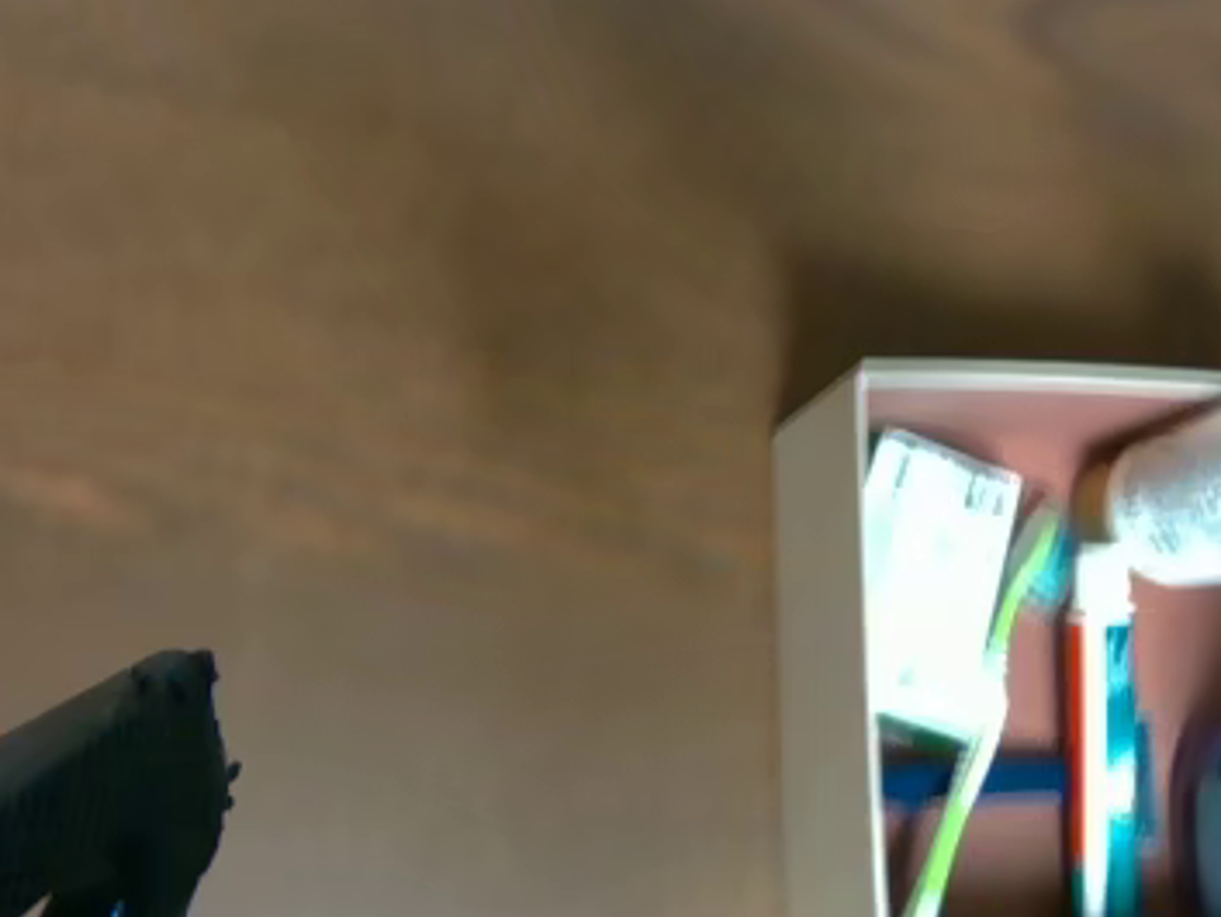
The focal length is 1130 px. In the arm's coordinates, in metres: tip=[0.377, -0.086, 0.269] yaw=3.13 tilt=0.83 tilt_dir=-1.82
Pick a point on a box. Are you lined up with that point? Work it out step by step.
Box: pixel (1022, 413)
Where the gripper would land if lowered vertically: (502, 709)
Offset right in the picture ≈ 0.155 m
Offset up in the picture ≈ 0.092 m
Picture right, in the arm's axes = (cos(yaw), sin(yaw)) = (cos(3.13), sin(3.13)) = (-1.000, 0.012)
Picture up, in the arm's axes = (-sin(yaw), cos(yaw)) = (-0.012, -1.000)
Move = offset right × picture right + offset up × picture up = 0.155 × (-1.000, 0.012) + 0.092 × (-0.012, -1.000) = (-0.156, -0.090) m
New position = tip + move = (0.377, -0.086) + (-0.156, -0.090) = (0.221, -0.176) m
Distance to move = √((-0.156)² + (-0.090)²) = 0.180 m
Lined up (within 0.02 m)? 0.180 ≥ 0.02, so no
